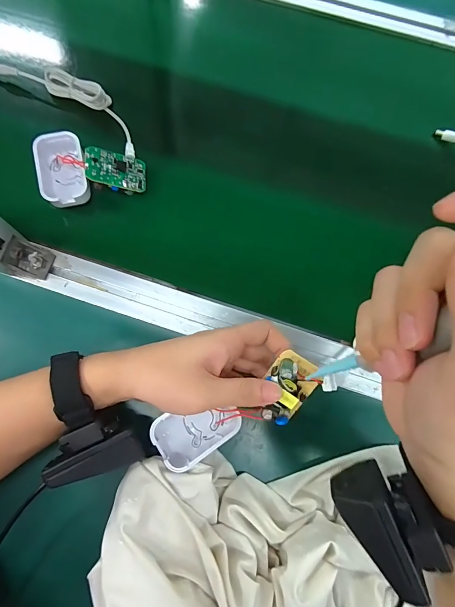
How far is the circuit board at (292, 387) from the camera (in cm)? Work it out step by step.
Opposite edges: (308, 360), (262, 416)
Real span ~ 5.7 cm
Span in the image = sqrt((308 - 262)**2 + (416 - 360)**2) = 72 px
Focal length ~ 340 px
Depth = focal length * real span / span in the image = 340 * 5.7 / 72 = 26.9 cm
